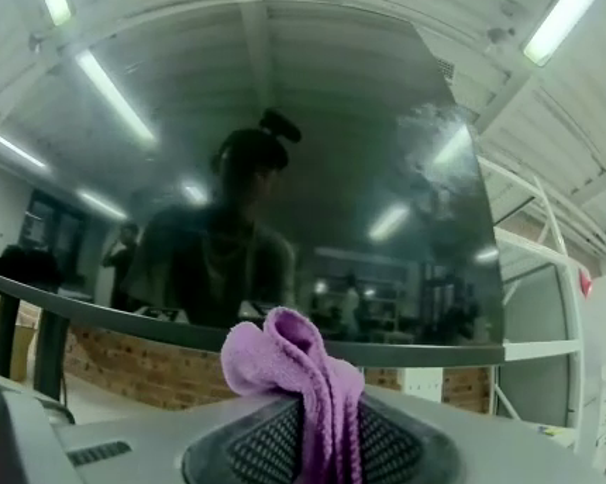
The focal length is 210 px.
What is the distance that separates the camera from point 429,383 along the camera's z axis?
364 mm

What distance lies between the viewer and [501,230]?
2.064ft

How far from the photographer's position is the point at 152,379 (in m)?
0.85

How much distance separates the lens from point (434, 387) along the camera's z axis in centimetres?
36.0

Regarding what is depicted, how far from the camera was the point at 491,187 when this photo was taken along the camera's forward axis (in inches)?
36.88

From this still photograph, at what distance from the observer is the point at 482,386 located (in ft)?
2.88

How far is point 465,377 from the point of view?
91.0 cm

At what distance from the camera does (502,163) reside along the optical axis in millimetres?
1394

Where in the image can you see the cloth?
(326, 414)
